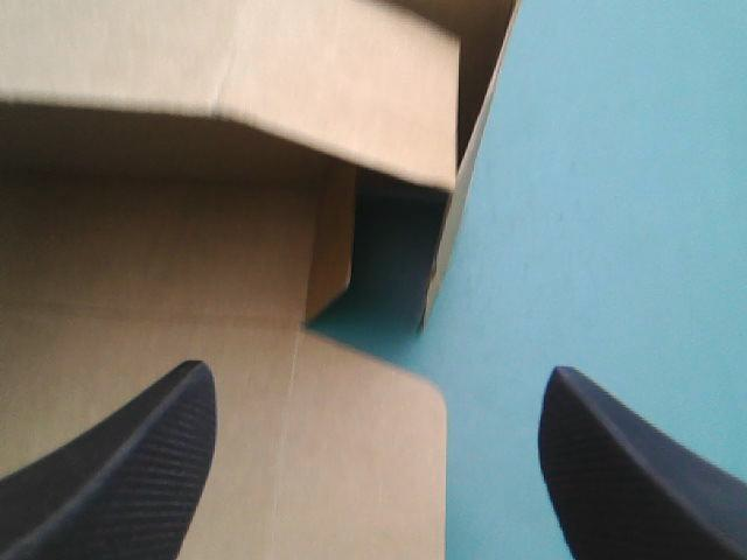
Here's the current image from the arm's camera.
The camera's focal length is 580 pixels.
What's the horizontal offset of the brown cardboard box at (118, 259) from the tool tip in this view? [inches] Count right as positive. -6.8
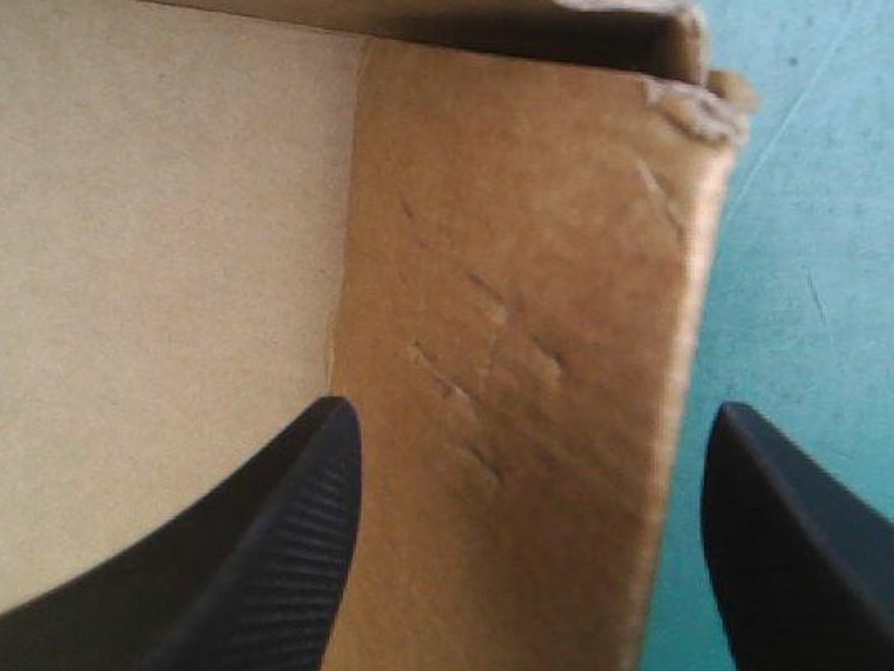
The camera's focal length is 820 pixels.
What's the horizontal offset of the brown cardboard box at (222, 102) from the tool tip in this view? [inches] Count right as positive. -2.8
